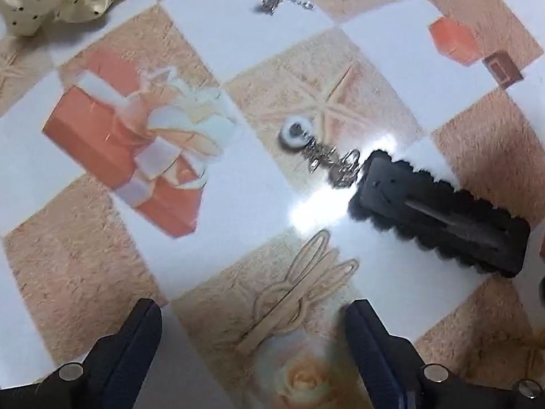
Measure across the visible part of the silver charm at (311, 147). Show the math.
True size ≈ 3.5 cm
Endpoints: (281, 129), (357, 175)
Apparent size = √((357 - 281)² + (175 - 129)²) = 89 px
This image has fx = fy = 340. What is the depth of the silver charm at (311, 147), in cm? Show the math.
Depth = focal length × true size / apparent size = 340 × 3.5 / 89 = 13.4 cm
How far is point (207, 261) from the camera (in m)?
0.129
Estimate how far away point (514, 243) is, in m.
0.113
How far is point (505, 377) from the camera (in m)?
0.113
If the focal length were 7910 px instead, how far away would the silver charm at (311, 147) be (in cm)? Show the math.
Depth = focal length × true size / apparent size = 7910 × 3.5 / 89 = 311.1 cm
